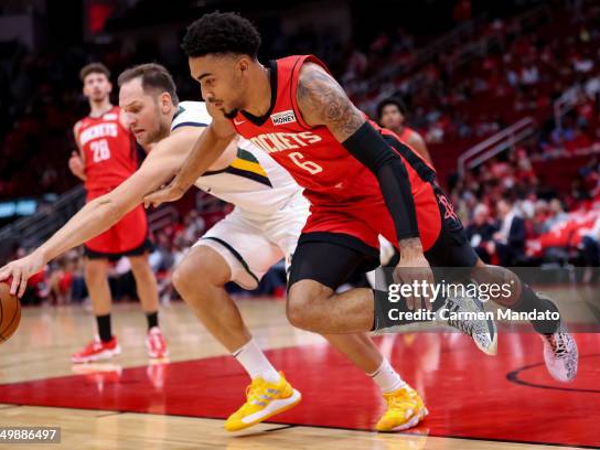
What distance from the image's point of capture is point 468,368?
18.0 ft

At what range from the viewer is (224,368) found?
6103 millimetres

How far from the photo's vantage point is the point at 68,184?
23.5 meters

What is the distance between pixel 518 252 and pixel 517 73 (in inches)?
319

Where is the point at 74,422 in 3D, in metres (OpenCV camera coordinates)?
(-1.06, 0.93, 4.30)

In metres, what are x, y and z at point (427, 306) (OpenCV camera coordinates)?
(0.46, 0.29, 3.24)

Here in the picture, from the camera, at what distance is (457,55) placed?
20930mm

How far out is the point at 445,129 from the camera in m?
18.7

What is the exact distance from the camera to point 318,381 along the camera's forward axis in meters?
5.30

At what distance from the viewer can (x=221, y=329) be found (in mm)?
4288

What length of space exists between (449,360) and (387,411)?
88.5 inches

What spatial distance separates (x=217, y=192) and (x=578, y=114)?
13037 millimetres

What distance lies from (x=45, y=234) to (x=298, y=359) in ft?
49.5

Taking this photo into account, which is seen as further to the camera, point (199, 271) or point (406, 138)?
point (406, 138)

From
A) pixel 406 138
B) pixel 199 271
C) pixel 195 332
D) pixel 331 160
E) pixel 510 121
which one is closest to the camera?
pixel 331 160

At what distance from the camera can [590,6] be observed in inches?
769

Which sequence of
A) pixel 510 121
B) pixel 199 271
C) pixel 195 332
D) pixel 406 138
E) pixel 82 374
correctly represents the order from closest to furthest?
pixel 199 271
pixel 82 374
pixel 406 138
pixel 195 332
pixel 510 121

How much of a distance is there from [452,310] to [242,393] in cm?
180

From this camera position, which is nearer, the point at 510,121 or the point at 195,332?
the point at 195,332

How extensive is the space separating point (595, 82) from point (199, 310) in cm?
1397

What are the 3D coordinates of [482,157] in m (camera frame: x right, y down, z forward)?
(3.39, -1.26, 16.79)

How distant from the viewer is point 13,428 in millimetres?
4134

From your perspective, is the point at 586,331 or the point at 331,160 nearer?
the point at 331,160
